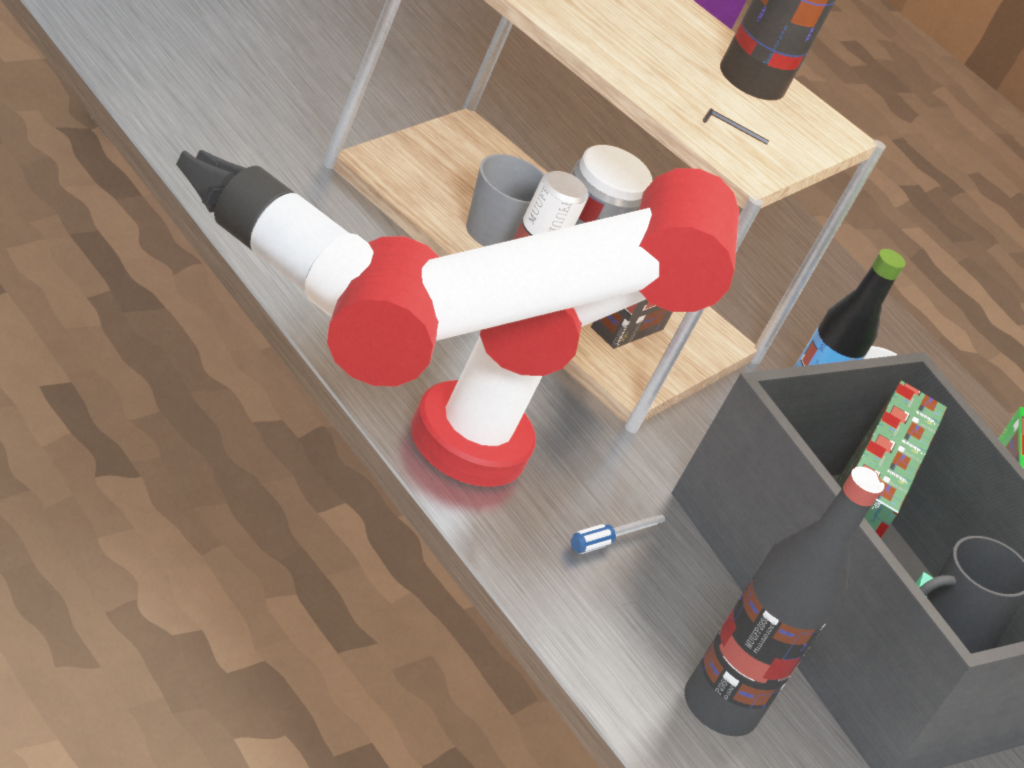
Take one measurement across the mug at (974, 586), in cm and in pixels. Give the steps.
Actual span: about 8.0 cm
Edge pixels: (945, 562), (1011, 617)
Apparent span = sqrt((1011 - 945)^2 + (617 - 562)^2) = 86 px
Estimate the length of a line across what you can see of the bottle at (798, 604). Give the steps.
Actual span: about 7.4 cm
Edge pixels: (754, 575), (825, 622)
Apparent span = sqrt((825 - 754)^2 + (622 - 575)^2) = 85 px
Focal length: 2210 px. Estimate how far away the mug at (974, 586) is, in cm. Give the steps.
Distance = focal length * actual span / apparent span = 2210 * 8.0 / 86 = 205.6 cm
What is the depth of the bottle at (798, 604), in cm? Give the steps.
Distance = focal length * actual span / apparent span = 2210 * 7.4 / 85 = 192.4 cm
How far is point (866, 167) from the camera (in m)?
2.325
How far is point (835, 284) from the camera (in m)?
2.684
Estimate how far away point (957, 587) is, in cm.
206.9
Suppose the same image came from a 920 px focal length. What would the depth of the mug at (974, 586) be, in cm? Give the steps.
Distance = focal length * actual span / apparent span = 920 * 8.0 / 86 = 85.6 cm
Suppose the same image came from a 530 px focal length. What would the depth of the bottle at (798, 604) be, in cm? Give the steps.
Distance = focal length * actual span / apparent span = 530 * 7.4 / 85 = 46.1 cm
